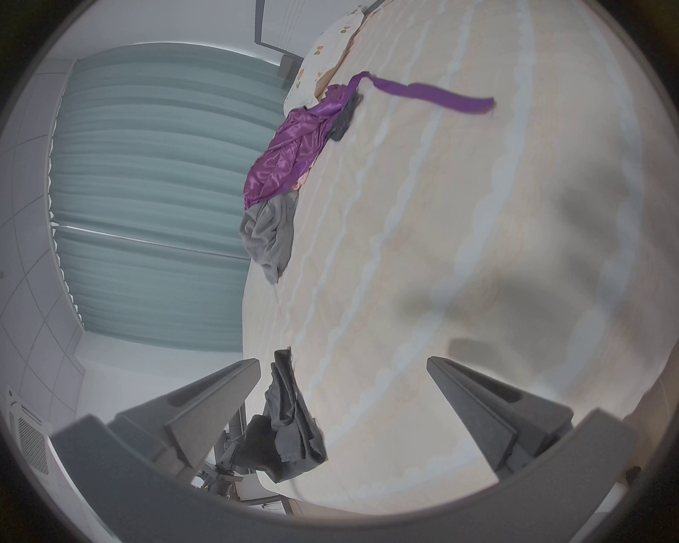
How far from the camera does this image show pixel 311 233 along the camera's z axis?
308mm

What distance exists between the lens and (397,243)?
146mm

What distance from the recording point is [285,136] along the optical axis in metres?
0.351

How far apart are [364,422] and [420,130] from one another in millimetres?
272

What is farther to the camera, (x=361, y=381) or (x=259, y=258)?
(x=259, y=258)

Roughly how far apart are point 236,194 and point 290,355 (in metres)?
1.521

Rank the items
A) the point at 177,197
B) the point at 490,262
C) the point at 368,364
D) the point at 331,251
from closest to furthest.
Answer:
the point at 490,262 → the point at 368,364 → the point at 331,251 → the point at 177,197

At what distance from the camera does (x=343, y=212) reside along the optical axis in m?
0.228

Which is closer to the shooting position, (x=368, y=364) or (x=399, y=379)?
(x=399, y=379)

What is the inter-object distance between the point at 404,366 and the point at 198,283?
2.149 meters

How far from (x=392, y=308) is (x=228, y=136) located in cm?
166.8

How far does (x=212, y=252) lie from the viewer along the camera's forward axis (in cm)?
153.1

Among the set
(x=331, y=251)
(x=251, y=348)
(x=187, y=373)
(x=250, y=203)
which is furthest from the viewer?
(x=187, y=373)

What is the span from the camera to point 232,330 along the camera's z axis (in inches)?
85.10

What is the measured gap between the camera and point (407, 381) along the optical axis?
0.115m

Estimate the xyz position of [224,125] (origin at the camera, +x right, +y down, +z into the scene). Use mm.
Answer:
(-869, -1102, 1008)

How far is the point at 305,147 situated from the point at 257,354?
0.680 m

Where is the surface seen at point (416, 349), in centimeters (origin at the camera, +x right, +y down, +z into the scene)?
(5.3, 5.4, 11.6)

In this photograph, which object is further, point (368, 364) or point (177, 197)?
point (177, 197)

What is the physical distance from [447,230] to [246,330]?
1182mm

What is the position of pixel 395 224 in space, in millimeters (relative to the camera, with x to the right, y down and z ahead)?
(48, -41, 151)

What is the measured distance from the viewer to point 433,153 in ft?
0.400

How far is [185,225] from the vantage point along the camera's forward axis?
1.288 metres
